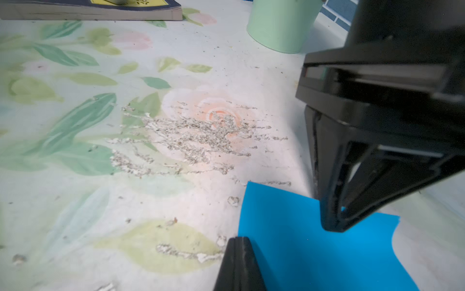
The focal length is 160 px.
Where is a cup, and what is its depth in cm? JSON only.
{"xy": [276, 30], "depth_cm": 24.9}
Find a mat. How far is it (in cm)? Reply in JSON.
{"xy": [75, 201], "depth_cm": 9.4}
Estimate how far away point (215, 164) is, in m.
0.127
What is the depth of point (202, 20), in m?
0.256
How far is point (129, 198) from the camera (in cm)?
10.1
